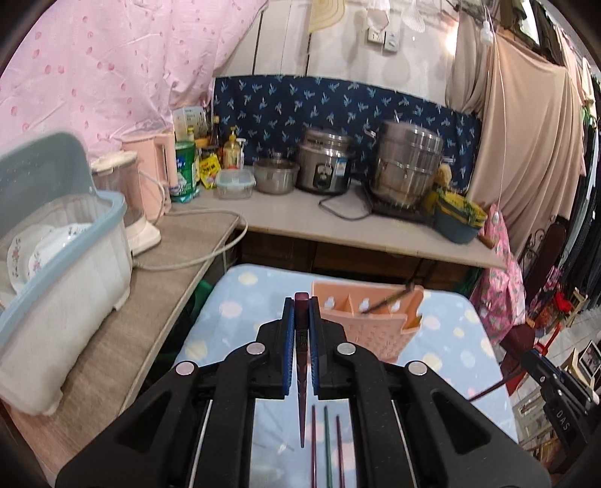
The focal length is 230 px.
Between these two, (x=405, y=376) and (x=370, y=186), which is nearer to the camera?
(x=405, y=376)

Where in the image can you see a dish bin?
[64,262]

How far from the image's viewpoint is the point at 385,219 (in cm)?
85.4

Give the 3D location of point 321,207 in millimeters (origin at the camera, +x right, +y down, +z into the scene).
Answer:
(76, -135, 856)

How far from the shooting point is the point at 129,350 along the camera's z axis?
25.6 centimetres

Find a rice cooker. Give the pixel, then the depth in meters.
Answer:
[325,167], 0.872 meters

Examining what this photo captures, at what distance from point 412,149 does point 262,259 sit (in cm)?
70.4

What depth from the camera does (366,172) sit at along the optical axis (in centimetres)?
117.6

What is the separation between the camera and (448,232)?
0.778 m

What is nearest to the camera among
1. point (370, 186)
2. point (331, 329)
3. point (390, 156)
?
point (331, 329)

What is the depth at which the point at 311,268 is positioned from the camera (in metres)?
0.889

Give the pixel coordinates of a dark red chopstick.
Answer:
(301, 375)

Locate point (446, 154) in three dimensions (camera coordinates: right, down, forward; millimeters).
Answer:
(764, -473, 981)

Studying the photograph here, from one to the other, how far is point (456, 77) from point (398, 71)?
35.5 cm

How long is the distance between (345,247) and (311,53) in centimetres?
103.1

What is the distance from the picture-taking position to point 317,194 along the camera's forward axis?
95.3cm

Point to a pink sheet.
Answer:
[93, 68]

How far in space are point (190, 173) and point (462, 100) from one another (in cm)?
140.1

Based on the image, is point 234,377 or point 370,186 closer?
point 234,377

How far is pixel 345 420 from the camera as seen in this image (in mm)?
276

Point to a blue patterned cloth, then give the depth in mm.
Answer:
(338, 108), 979 mm

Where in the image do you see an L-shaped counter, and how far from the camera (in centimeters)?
(338, 225), 74.9 centimeters

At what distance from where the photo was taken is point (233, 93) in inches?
38.43
